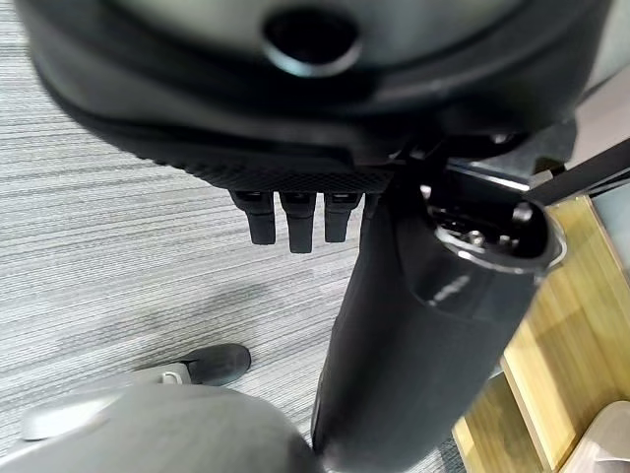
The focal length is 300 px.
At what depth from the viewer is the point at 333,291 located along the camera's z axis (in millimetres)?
617

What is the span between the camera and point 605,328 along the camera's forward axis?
0.481 metres

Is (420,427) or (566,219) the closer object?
(420,427)

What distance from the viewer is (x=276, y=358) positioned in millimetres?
543

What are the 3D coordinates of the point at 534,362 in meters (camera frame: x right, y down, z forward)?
(0.298, 0.165, 0.432)

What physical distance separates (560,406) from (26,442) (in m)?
0.588

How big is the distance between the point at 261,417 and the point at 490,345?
0.130 m

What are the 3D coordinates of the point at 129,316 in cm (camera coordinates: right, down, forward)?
(-32.1, 11.0, 48.0)

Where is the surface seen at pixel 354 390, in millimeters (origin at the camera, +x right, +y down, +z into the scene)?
(6, 34, 72)

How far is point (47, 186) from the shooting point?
0.487m

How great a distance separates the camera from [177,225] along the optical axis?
1.782 feet

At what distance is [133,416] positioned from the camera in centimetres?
13.6

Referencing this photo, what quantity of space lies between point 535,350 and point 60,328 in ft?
2.332

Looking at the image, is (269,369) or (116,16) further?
(269,369)

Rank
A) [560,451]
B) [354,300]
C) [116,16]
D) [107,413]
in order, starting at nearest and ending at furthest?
[116,16] < [354,300] < [107,413] < [560,451]

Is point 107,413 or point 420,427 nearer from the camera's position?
point 420,427

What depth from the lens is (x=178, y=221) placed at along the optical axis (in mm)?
545

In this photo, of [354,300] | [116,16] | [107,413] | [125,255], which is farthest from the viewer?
[125,255]

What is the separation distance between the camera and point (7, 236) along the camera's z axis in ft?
1.477

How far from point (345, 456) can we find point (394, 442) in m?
0.018

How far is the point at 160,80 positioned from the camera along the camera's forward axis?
44mm

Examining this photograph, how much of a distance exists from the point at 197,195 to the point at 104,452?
0.523 m

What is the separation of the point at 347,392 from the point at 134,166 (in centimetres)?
62.0
